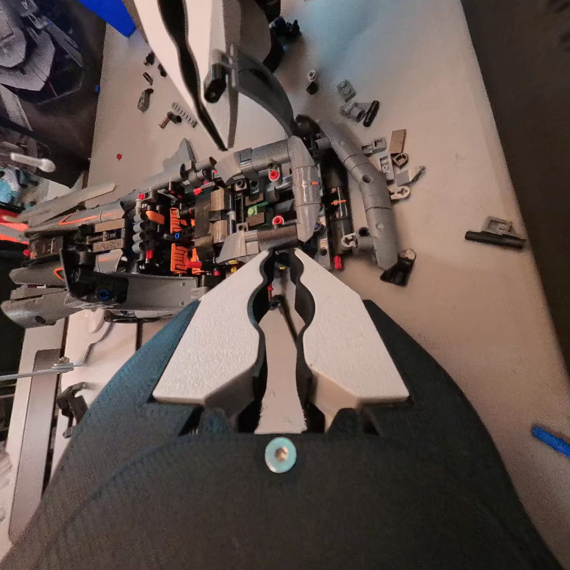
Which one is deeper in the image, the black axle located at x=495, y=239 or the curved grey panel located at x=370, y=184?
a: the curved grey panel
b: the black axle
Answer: a
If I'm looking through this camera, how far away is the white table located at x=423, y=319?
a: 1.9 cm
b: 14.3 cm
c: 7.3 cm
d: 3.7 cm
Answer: b
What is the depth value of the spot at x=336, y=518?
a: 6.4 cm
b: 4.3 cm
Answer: b
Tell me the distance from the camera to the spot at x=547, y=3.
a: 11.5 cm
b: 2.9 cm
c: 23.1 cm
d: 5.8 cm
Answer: a
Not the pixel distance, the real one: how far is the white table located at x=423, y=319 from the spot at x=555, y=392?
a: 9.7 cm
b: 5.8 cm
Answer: b
